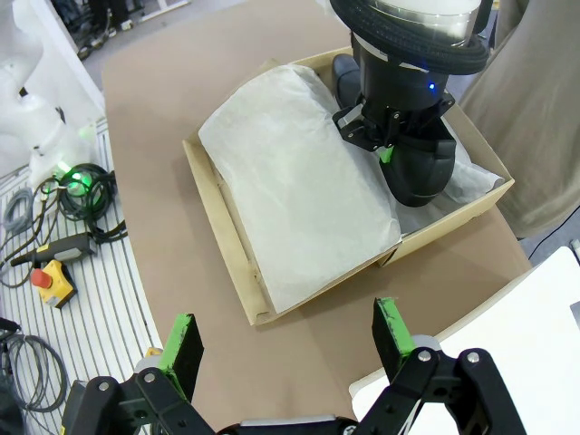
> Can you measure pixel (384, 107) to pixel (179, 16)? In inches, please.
110.9
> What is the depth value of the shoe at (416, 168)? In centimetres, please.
32.7
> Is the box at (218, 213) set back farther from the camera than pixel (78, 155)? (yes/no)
No
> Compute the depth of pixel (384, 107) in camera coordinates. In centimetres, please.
26.2
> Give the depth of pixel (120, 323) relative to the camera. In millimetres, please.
596
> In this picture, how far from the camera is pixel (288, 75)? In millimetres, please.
471
